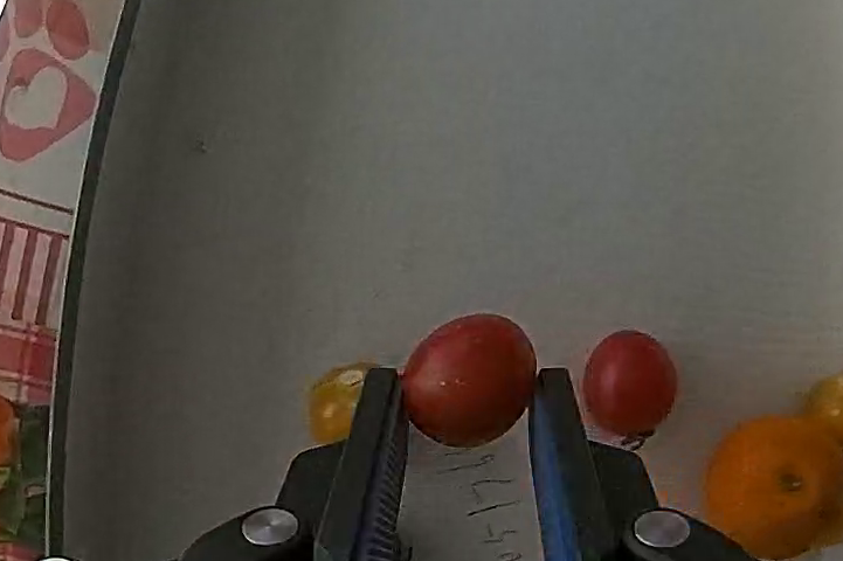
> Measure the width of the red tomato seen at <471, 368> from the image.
roughly 22 millimeters
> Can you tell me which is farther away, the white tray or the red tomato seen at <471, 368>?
the white tray
